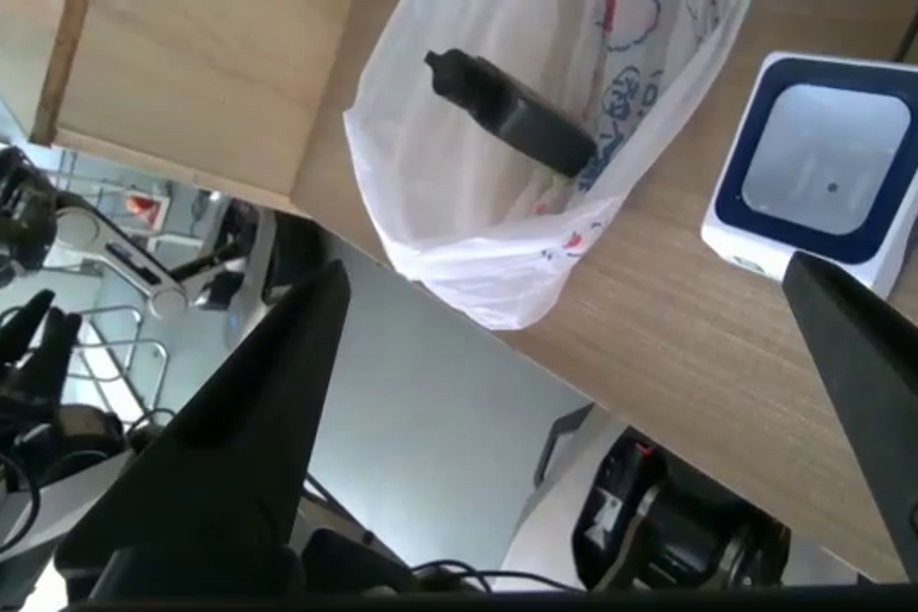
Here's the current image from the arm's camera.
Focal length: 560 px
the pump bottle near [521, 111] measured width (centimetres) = 3.7
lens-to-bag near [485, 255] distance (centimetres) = 34.8
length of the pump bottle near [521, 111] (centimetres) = 14.1
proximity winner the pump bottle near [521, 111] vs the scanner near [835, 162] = scanner
